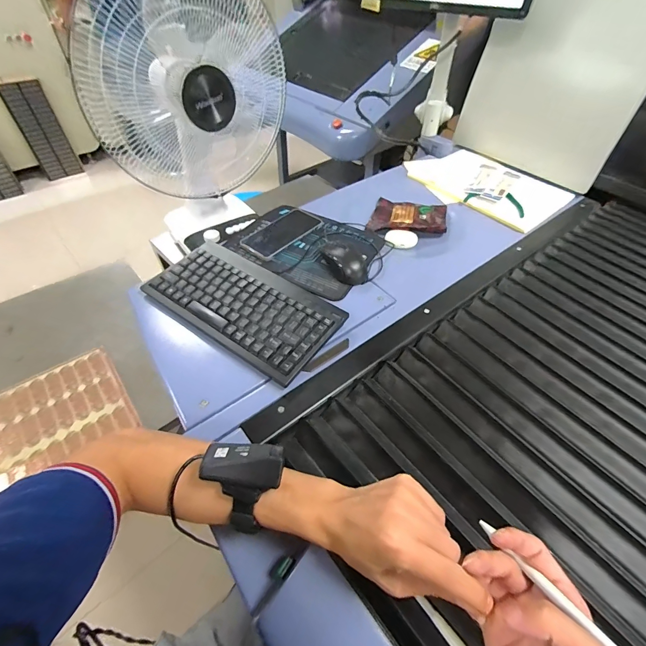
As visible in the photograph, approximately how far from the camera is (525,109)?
790 mm

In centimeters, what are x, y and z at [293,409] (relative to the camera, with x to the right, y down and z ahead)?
(-3.6, 10.8, 43.1)

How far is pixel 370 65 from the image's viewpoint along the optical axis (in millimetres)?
1609

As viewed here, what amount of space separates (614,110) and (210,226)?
103.2cm

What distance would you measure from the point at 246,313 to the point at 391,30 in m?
1.69

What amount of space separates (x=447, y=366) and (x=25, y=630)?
1.603 feet

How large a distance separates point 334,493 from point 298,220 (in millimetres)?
523

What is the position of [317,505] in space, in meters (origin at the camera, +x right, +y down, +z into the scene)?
(-0.005, 0.163, 0.309)

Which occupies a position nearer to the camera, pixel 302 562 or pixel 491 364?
pixel 302 562

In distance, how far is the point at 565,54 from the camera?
70.4 centimetres

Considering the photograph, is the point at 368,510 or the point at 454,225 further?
the point at 454,225

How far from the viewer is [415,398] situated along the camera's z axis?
46.6cm

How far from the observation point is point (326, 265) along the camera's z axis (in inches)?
24.20

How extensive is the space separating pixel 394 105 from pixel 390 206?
924 mm

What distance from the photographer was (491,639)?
0.27 meters

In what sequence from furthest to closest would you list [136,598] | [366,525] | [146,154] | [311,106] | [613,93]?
[311,106]
[136,598]
[146,154]
[613,93]
[366,525]

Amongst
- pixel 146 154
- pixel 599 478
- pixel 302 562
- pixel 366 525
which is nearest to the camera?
pixel 366 525

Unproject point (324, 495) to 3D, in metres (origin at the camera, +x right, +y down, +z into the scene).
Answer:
(0.002, 0.159, 0.319)

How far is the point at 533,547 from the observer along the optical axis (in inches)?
10.49

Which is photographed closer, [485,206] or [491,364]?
[491,364]

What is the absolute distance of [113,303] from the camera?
0.93 metres

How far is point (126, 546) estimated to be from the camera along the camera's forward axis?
1.03m

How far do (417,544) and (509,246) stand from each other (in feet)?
2.00
